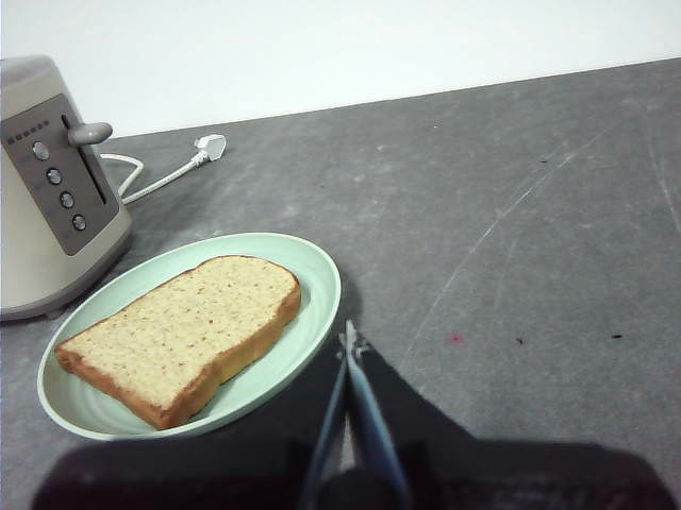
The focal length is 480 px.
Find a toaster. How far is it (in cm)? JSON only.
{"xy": [67, 223], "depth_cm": 39.3}
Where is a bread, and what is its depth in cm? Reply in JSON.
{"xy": [162, 355], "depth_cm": 29.9}
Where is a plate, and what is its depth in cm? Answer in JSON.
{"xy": [86, 411], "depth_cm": 28.4}
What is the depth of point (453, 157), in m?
0.523
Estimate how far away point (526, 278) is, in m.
0.333
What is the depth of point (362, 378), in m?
0.102
